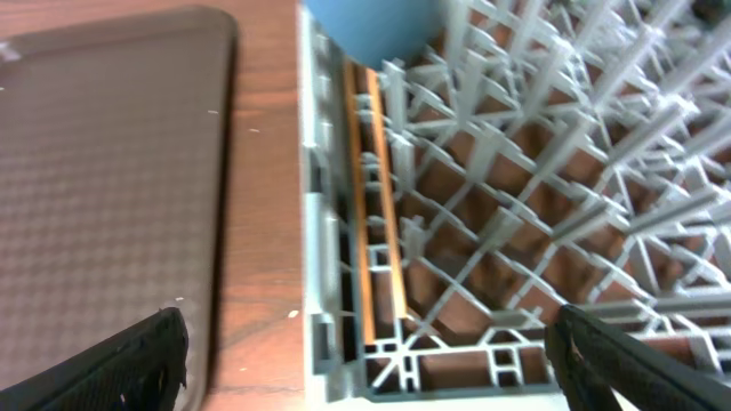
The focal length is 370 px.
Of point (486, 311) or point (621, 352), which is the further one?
point (486, 311)

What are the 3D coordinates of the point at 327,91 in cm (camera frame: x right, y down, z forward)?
(-2.5, -8.0, 26.5)

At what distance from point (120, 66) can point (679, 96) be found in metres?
0.518

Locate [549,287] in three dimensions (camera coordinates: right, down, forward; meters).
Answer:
(0.127, 0.057, 0.250)

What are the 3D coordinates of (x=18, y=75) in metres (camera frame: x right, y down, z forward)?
(-0.381, -0.142, 0.408)

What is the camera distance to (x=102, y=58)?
400 millimetres

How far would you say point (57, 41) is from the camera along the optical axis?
40.8cm

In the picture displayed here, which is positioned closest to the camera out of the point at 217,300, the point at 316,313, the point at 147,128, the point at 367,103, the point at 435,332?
the point at 316,313

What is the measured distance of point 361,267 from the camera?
0.276 metres

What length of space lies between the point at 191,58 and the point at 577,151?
1.237ft

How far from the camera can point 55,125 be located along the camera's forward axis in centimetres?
38.0

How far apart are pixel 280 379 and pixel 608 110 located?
1.072 ft

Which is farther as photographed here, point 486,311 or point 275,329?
point 275,329

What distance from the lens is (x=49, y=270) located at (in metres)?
0.328

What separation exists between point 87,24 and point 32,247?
24.6 centimetres

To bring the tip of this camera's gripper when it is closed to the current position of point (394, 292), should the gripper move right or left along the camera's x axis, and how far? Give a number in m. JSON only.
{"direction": "right", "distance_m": 0.024}

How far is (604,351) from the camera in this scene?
0.250ft

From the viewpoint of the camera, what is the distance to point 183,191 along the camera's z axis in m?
0.335

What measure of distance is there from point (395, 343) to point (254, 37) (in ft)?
1.069

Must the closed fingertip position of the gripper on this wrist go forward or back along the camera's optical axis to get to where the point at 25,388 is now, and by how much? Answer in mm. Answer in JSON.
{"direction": "back", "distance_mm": 40}

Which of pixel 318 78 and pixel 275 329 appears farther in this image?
pixel 275 329

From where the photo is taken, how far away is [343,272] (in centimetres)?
26.0

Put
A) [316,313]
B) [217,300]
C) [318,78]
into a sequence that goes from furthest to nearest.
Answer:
[217,300] > [318,78] > [316,313]

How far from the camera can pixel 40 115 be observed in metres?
0.386

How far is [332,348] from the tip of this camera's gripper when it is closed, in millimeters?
119

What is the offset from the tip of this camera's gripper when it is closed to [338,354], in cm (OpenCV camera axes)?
(-1.3, 5.1, 11.6)

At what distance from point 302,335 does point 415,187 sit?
0.146m
